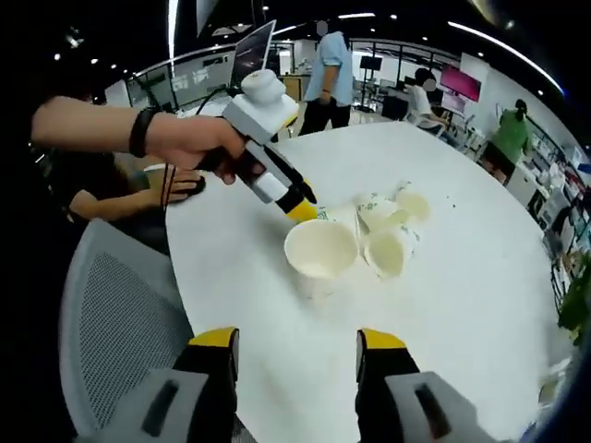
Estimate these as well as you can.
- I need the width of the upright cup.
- Side to side, the width of the upright cup is about 73 mm.
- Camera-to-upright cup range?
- The upright cup sits 213 mm from the camera.
